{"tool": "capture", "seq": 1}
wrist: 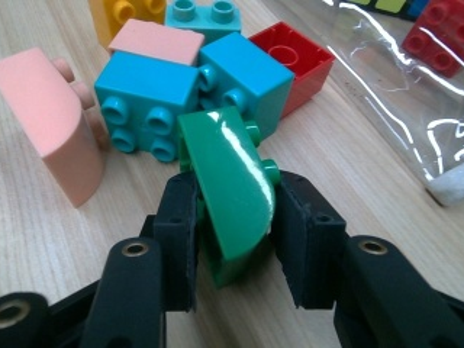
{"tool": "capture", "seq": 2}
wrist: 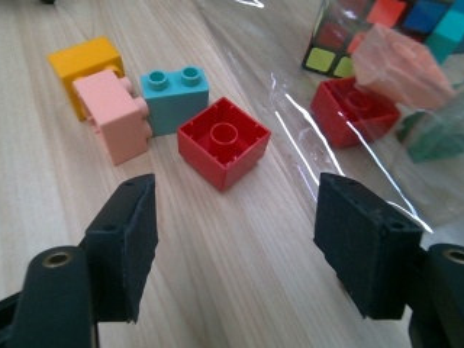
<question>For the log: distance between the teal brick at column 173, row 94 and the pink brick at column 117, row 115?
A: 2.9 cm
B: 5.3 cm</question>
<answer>A</answer>
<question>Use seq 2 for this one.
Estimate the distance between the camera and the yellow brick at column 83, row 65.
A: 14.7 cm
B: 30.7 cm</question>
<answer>A</answer>
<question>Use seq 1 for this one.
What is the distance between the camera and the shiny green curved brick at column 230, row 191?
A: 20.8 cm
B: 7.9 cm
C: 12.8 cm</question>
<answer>B</answer>
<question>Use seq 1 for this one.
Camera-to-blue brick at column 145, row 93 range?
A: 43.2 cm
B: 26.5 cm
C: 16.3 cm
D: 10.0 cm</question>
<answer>D</answer>
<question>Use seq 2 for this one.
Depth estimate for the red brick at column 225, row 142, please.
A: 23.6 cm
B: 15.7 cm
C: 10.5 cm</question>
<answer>B</answer>
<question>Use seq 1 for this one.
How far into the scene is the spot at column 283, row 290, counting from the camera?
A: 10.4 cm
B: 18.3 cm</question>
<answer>A</answer>
